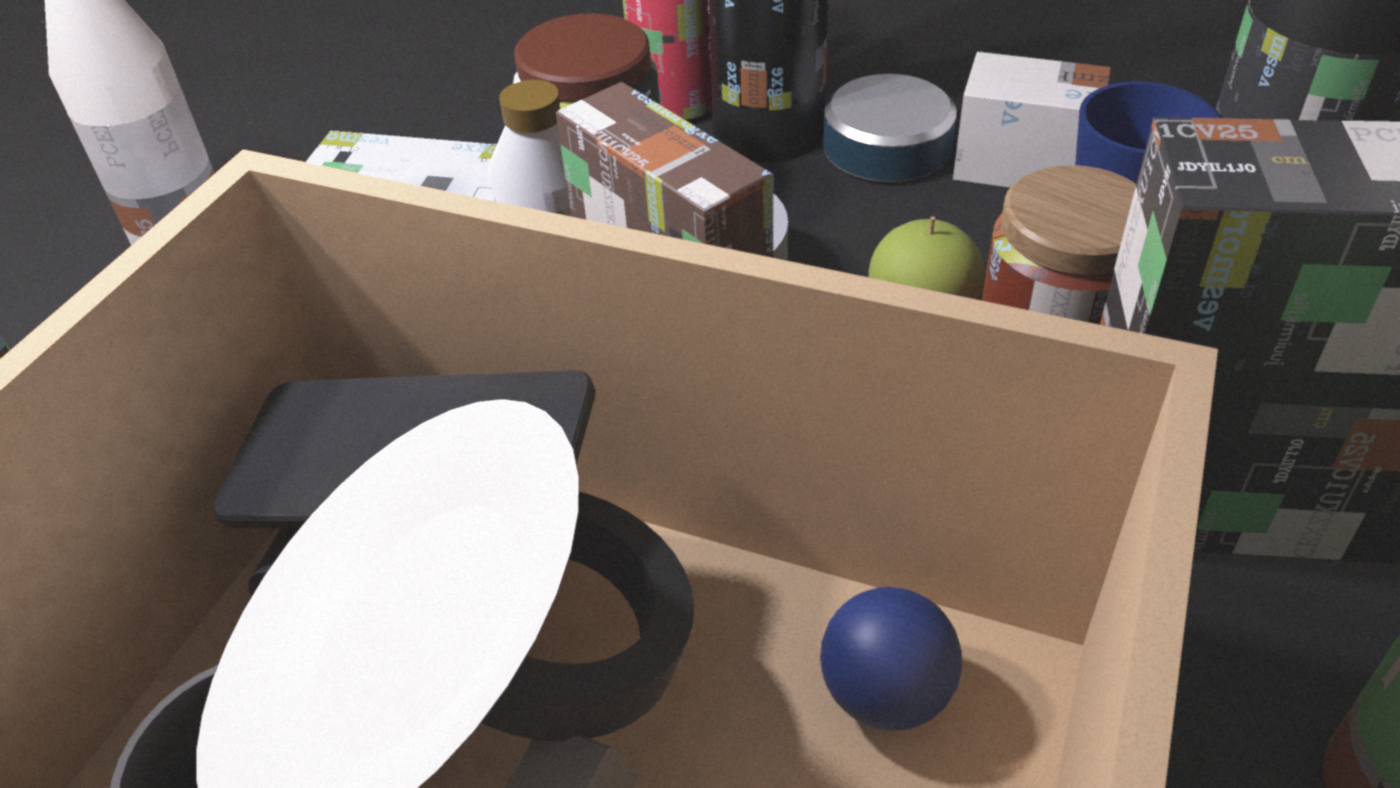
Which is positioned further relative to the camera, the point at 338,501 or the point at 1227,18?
the point at 1227,18

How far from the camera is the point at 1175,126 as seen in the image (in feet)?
1.478

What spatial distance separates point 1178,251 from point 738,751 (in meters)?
0.259

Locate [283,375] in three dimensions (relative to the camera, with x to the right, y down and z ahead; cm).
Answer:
(-19.6, -0.9, 55.3)

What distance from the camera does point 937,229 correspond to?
24.86 inches

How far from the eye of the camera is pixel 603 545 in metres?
0.479

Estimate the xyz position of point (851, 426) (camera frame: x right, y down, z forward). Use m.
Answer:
(0.060, 0.013, 0.469)

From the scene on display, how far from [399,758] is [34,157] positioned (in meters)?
0.671

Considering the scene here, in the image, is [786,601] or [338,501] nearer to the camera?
[338,501]

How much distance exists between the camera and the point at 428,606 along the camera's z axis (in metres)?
0.401

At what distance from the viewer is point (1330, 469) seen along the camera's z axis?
497mm

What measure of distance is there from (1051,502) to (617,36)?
0.368 meters

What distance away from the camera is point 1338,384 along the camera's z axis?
463 mm

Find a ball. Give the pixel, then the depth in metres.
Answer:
[891, 658], 0.448 metres

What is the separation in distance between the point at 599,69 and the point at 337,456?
10.73 inches

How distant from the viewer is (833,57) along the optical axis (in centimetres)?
88.0

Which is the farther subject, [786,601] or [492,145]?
[492,145]

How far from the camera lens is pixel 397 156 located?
793 millimetres

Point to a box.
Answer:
(1021, 116)
